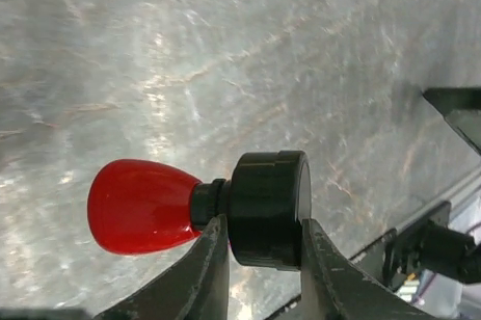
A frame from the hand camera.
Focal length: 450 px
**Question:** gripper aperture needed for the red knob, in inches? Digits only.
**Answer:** 1.4

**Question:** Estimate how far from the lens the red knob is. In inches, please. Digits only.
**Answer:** 6.1

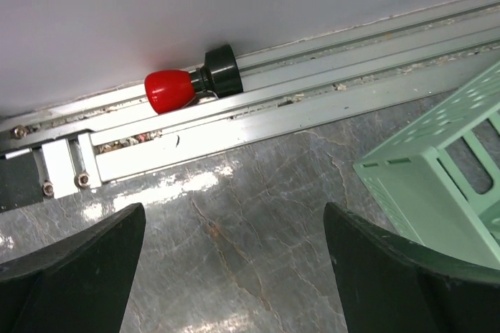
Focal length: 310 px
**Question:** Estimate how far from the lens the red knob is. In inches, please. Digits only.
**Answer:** 9.6

